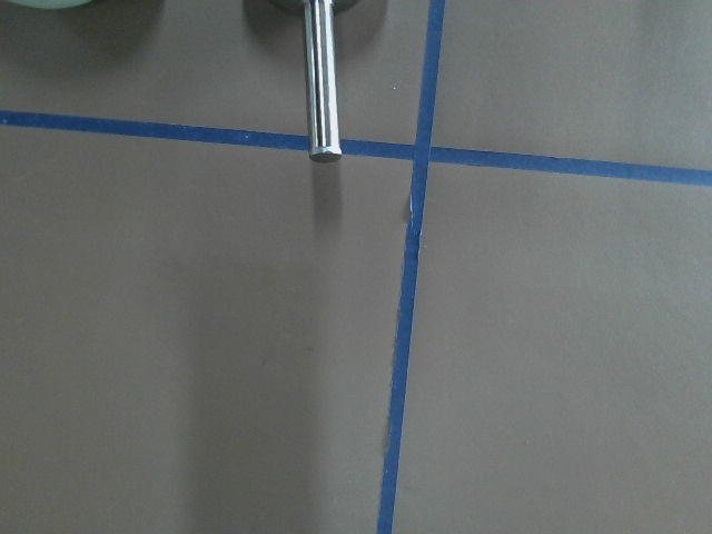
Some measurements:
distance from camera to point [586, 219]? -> Approximately 0.342 m.
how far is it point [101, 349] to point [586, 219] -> Approximately 0.341 m.
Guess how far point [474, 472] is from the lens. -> Approximately 0.347 m.
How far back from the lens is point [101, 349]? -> Approximately 0.355 m.
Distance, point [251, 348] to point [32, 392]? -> Approximately 0.157 m.
